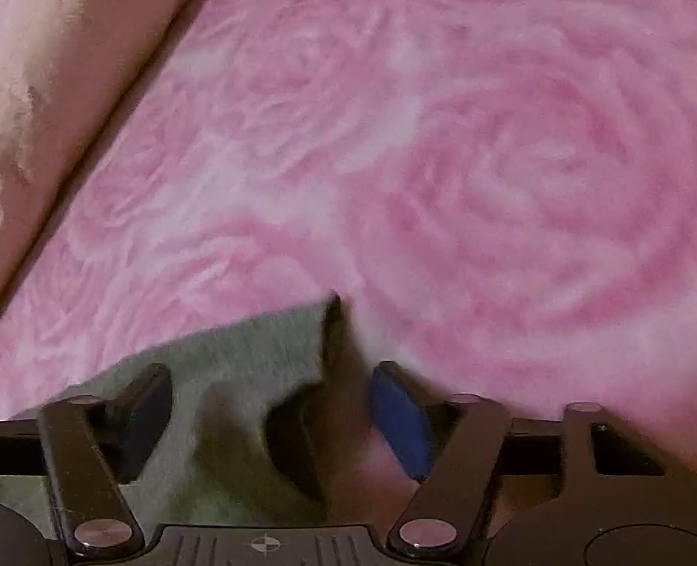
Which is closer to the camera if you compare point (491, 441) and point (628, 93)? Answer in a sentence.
Comparing point (491, 441) with point (628, 93), the nearer to the camera is point (491, 441).
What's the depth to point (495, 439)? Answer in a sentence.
The distance from the camera to point (495, 439) is 0.083 metres.
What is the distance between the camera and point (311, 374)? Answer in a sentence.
From where the picture was taken, point (311, 374) is about 0.131 metres away.
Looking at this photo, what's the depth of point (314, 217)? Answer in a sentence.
Relative to the camera, point (314, 217) sits at a depth of 0.168 metres.
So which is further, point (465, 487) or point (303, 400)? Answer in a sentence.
From the camera's viewpoint, the farther of point (465, 487) and point (303, 400) is point (303, 400).
